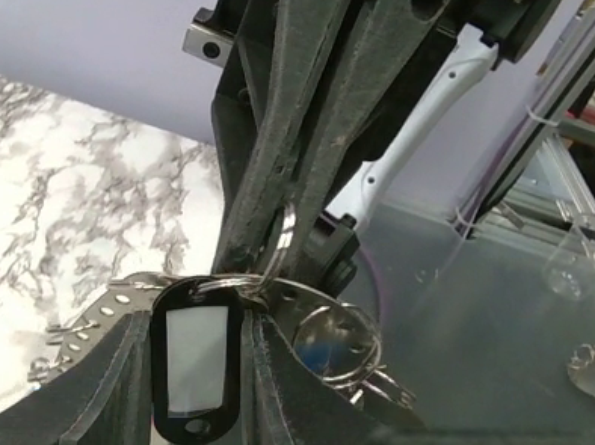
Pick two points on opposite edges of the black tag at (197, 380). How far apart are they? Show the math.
True size ≈ 4.0 cm
Edges: (197, 276), (197, 444)
Size in the image = 444 - 276 = 168 px
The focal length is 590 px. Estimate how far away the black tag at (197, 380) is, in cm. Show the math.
Depth = focal length × true size / size in the image = 590 × 4.0 / 168 = 14.0 cm
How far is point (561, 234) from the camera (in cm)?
89.0
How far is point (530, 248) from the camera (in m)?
0.841
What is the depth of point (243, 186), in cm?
14.4
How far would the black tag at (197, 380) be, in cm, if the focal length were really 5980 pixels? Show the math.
Depth = focal length × true size / size in the image = 5980 × 4.0 / 168 = 142.4 cm
